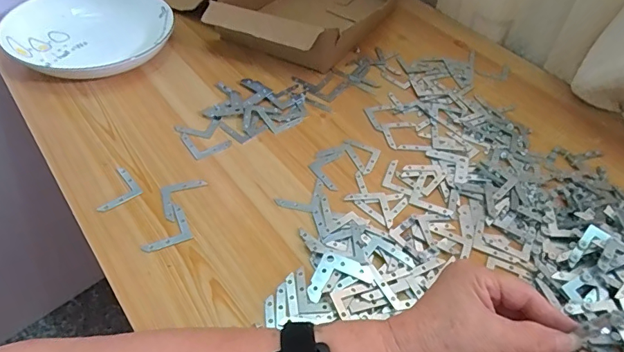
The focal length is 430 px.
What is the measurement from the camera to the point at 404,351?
0.838ft

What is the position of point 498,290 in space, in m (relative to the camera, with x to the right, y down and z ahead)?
(0.117, 0.072, 0.272)

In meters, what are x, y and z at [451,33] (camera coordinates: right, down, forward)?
(0.224, -0.229, 0.695)

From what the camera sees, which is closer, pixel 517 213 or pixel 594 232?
pixel 594 232

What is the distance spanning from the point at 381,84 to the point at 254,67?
17.9 centimetres

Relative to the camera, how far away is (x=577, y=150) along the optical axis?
51.5 centimetres

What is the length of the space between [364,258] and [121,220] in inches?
8.70

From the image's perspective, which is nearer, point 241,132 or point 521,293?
point 521,293

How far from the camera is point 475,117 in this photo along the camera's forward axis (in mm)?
536

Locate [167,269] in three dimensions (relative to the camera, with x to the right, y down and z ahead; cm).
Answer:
(-12.1, 7.8, 36.1)

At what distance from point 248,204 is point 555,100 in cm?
44.4

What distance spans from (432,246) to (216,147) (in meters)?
0.246

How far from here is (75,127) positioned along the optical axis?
47.4 centimetres

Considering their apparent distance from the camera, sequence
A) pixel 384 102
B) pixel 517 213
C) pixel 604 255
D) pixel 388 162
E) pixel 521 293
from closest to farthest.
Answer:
pixel 521 293, pixel 604 255, pixel 517 213, pixel 388 162, pixel 384 102

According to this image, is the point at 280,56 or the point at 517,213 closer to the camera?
the point at 517,213

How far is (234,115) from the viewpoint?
50.8 centimetres

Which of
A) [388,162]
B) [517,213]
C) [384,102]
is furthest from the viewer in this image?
[384,102]

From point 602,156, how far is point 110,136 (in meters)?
0.562

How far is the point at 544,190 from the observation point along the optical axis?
454mm

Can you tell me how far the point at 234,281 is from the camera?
36.0 cm

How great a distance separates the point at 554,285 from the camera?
1.221 feet

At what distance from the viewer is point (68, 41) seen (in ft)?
1.980

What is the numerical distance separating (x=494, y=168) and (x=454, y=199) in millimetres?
69
